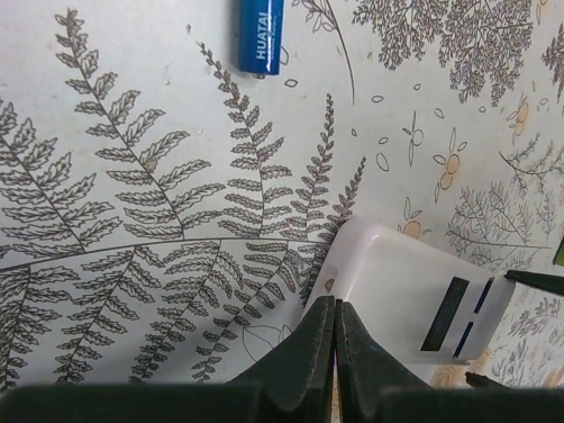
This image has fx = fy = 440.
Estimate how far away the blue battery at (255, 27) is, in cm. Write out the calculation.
True span ~ 1.0 cm
Opposite edges: (238, 27), (282, 28)
Apparent span = sqrt((282 - 238)**2 + (28 - 27)**2) = 44 px
Depth = focal length * true span / apparent span = 440 * 1.0 / 44 = 10.0 cm
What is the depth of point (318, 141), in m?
0.14
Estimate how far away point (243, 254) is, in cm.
13.5
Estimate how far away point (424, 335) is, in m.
0.20
